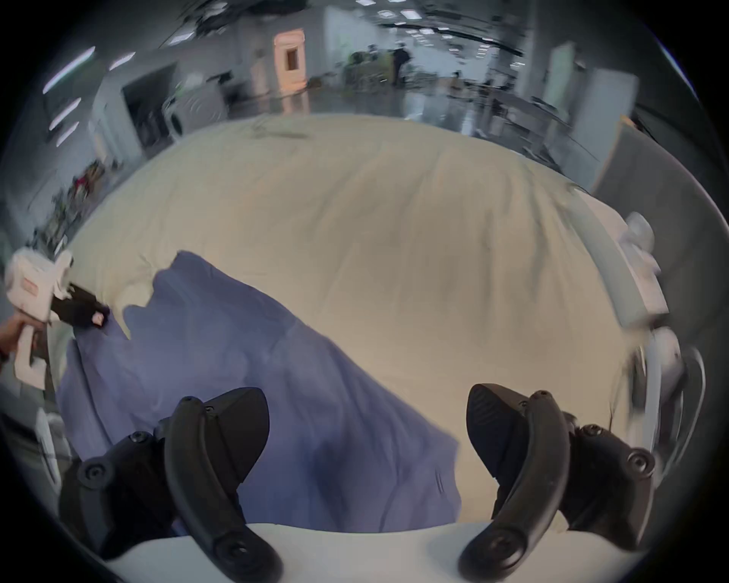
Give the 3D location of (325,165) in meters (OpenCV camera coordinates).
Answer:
(-0.062, -0.200, 0.303)

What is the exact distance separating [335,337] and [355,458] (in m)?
0.090

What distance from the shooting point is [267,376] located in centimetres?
14.3

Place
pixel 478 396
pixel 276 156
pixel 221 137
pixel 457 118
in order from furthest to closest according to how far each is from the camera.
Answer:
pixel 457 118, pixel 221 137, pixel 276 156, pixel 478 396

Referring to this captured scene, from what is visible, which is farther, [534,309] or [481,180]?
[481,180]

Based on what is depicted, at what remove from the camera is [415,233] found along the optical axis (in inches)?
8.89

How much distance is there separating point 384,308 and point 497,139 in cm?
332.3

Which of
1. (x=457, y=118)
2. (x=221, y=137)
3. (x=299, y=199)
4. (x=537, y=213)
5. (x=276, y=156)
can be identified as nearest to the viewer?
(x=299, y=199)

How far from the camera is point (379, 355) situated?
157 millimetres

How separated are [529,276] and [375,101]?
4.041 metres

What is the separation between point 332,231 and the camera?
221 millimetres

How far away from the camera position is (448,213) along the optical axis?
0.251 meters

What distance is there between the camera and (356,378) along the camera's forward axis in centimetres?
14.4

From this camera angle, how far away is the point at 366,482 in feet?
0.373

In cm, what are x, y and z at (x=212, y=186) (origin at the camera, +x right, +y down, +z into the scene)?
(-25.7, -17.8, 27.8)

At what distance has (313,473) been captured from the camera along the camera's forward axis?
11.4 centimetres

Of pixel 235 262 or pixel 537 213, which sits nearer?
pixel 235 262

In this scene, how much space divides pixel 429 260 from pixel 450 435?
0.515 feet

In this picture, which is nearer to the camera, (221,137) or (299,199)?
(299,199)

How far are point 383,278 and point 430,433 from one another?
0.133 metres

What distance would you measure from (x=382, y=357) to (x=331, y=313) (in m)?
0.053

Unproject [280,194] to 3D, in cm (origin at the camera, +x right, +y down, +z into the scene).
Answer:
(-11.4, -13.1, 25.8)

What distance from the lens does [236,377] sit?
6.77 inches
